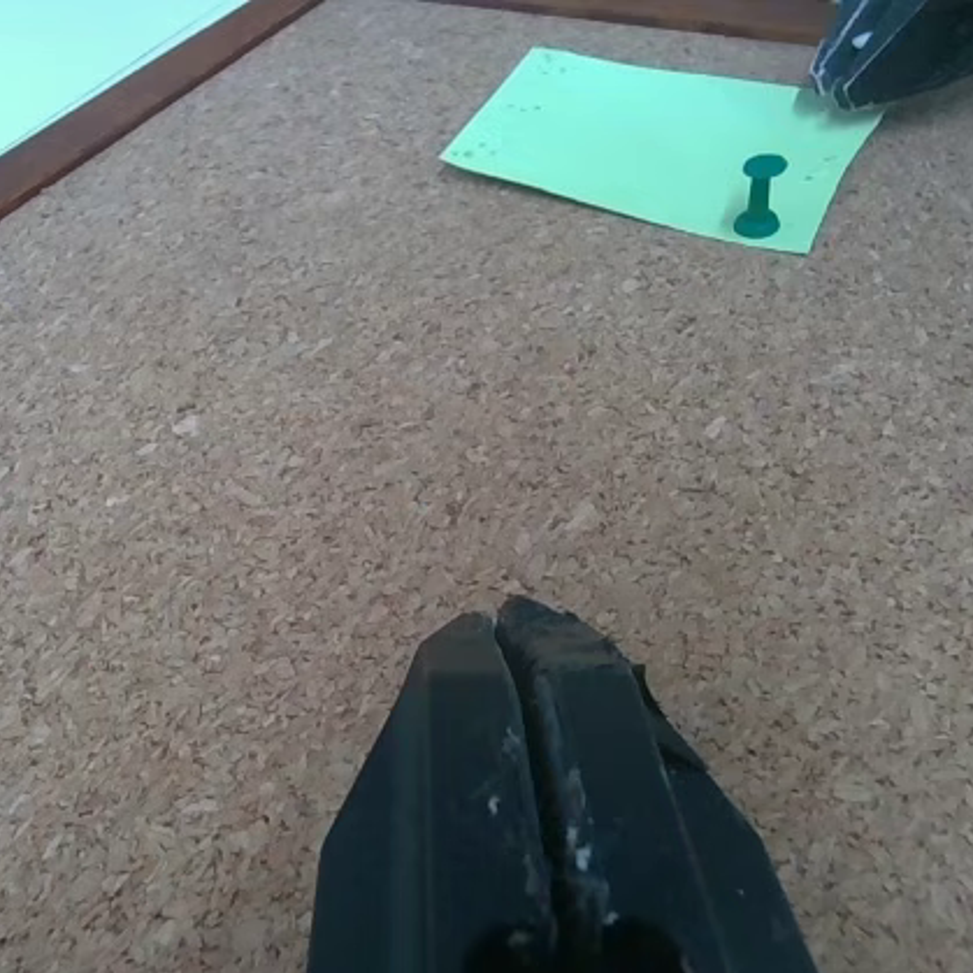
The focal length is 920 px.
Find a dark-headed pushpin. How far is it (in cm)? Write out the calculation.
Pixel: (760, 221)
Edges: (755, 239), (765, 153)
Apparent size = sqrt((765 - 755)^2 + (239 - 153)^2) = 87 px
True size ≈ 1.6 cm
Depth = focal length * true size / apparent size = 920 * 1.6 / 87 = 16.9 cm
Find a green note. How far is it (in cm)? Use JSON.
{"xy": [651, 145], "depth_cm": 17.8}
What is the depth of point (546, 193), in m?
0.171
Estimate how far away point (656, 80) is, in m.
0.196
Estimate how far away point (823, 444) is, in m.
0.124
